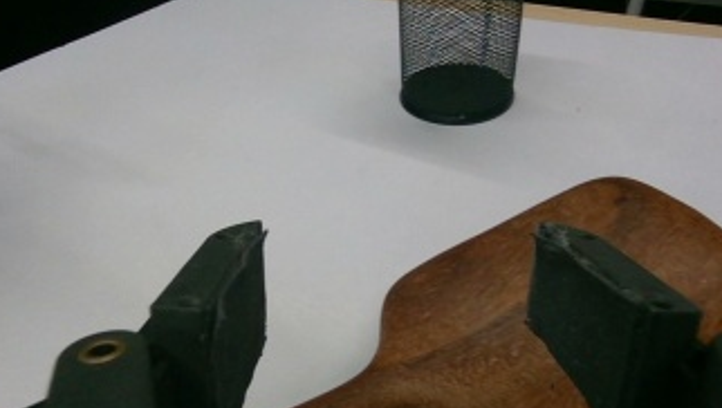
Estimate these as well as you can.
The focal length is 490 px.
| point 135,359 depth estimate | 6.3 cm. |
| measured depth of point 72,160 | 34.2 cm. |
| point 135,359 → point 658,323 length | 7.1 cm. |
| point 276,81 camera range | 41.2 cm. |
| range to point 102,43 | 51.2 cm. |
